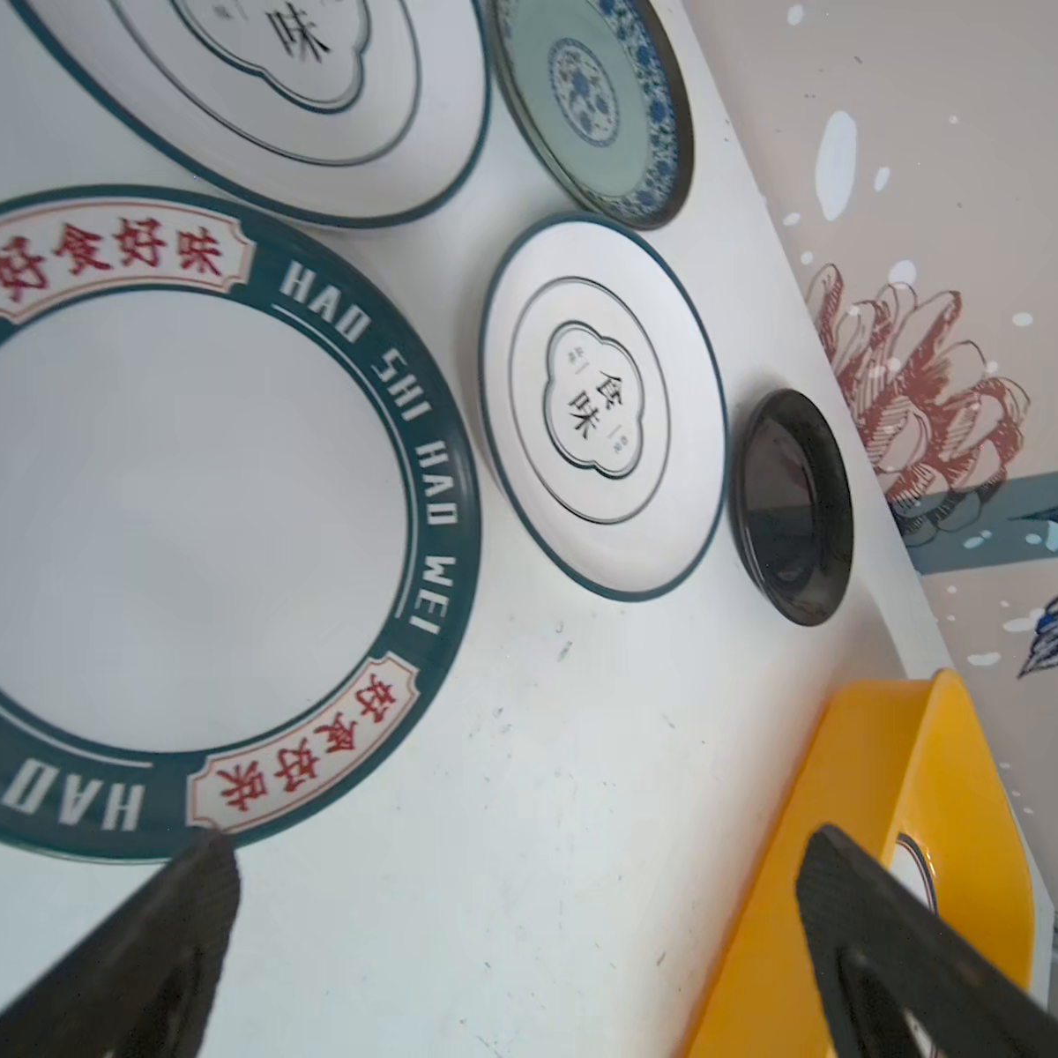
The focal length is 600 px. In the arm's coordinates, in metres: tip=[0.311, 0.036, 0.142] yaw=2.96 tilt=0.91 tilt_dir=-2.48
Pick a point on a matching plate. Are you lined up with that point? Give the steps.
Matching plate: pixel (603, 391)
Going straight down, the gripper lands at: (264, 742)
Gap right in the picture ≈ 0.165 m
Gap up in the picture ≈ 0.148 m
Picture right, in the arm's axes = (cos(yaw), sin(yaw)) = (cos(2.96), sin(2.96)) = (-0.984, 0.181)
Picture up, in the arm's axes = (-sin(yaw), cos(yaw)) = (-0.181, -0.984)
Move = gap right × picture right + gap up × picture up = 0.165 × (-0.984, 0.181) + 0.148 × (-0.181, -0.984) = (-0.189, -0.116) m
Goal = tip + move = (0.311, 0.036) + (-0.189, -0.116) = (0.122, -0.080) m
Distance to move = √((-0.189)² + (-0.116)²) = 0.222 m
Lined up (within 0.02 m)? 0.222 ≥ 0.02, so no
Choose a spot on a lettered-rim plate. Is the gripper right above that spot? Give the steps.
Lettered-rim plate: pixel (39, 787)
Going straight down, the gripper lands at: (264, 742)
Gap right in the picture ≈ -0.055 m
Gap up in the picture ≈ -0.003 m
Picture right, in the arm's axes = (cos(yaw), sin(yaw)) = (cos(2.96), sin(2.96)) = (-0.984, 0.181)
Picture up, in the arm's axes = (-sin(yaw), cos(yaw)) = (-0.181, -0.984)
Move = gap right × picture right + gap up × picture up = -0.055 × (-0.984, 0.181) + (-0.003) × (-0.181, -0.984) = (0.055, -0.007) m
Goal = tip + move = (0.311, 0.036) + (0.055, -0.007) = (0.366, 0.029) m
Distance to move = √(0.055² + (-0.007)²) = 0.055 m
Lined up (within 0.02 m)? 0.055 ≥ 0.02, so no
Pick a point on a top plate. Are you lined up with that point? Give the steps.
Top plate: pixel (321, 104)
Going straight down, the gripper lands at: (264, 742)
Gap right in the picture ≈ 0.006 m
Gap up in the picture ≈ 0.216 m
Picture right, in the arm's axes = (cos(yaw), sin(yaw)) = (cos(2.96), sin(2.96)) = (-0.984, 0.181)
Picture up, in the arm's axes = (-sin(yaw), cos(yaw)) = (-0.181, -0.984)
Move = gap right × picture right + gap up × picture up = 0.006 × (-0.984, 0.181) + 0.216 × (-0.181, -0.984) = (-0.045, -0.211) m
Goal = tip + move = (0.311, 0.036) + (-0.045, -0.211) = (0.266, -0.175) m
Distance to move = √((-0.045)² + (-0.211)²) = 0.216 m
Lined up (within 0.02 m)? 0.216 ≥ 0.02, so no
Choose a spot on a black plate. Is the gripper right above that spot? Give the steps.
Black plate: pixel (792, 501)
Going straight down, the gripper lands at: (264, 742)
Gap right in the picture ≈ 0.352 m
Gap up in the picture ≈ 0.114 m
Picture right, in the arm's axes = (cos(yaw), sin(yaw)) = (cos(2.96), sin(2.96)) = (-0.984, 0.181)
Picture up, in the arm's axes = (-sin(yaw), cos(yaw)) = (-0.181, -0.984)
Move = gap right × picture right + gap up × picture up = 0.352 × (-0.984, 0.181) + 0.114 × (-0.181, -0.984) = (-0.367, -0.048) m
Goal = tip + move = (0.311, 0.036) + (-0.367, -0.048) = (-0.056, -0.012) m
Distance to move = √((-0.367)² + (-0.048)²) = 0.370 m
Lined up (within 0.02 m)? 0.370 ≥ 0.02, so no
